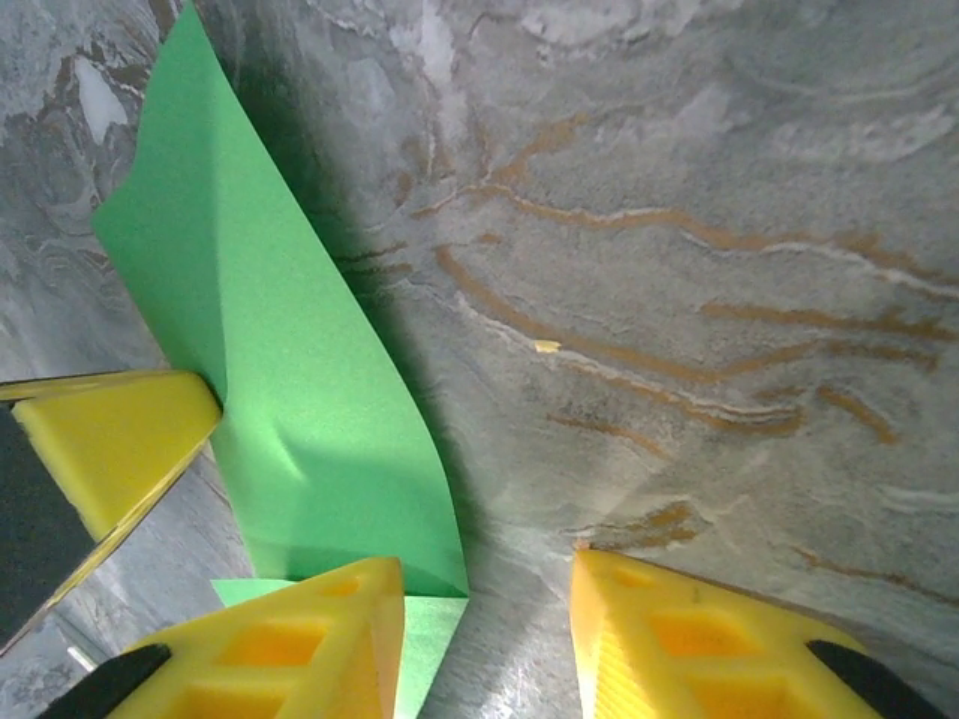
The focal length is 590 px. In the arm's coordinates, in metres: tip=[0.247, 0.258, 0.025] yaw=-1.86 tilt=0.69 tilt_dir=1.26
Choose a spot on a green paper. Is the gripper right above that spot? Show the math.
Green paper: at (430, 617)
Where the gripper would land: (524, 547)
Error right in the image ≈ -0.020 m
Error up in the image ≈ -0.028 m
Image right, in the arm's axes = (cos(yaw), sin(yaw)) = (cos(-1.86), sin(-1.86)) = (-0.285, -0.958)
Image up, in the arm's axes = (-sin(yaw), cos(yaw)) = (0.958, -0.285)
Move = error right * image right + error up * image up = -0.020 * (-0.285, -0.958) + (-0.028) * (0.958, -0.285) = (-0.021, 0.027) m
New position = tip + move = (0.247, 0.258) + (-0.021, 0.027) = (0.226, 0.285) m
Distance to move = sqrt((-0.021)^2 + 0.027^2) = 0.034 m
Lined up (within 0.02 m)? 0.034 >= 0.02, so no
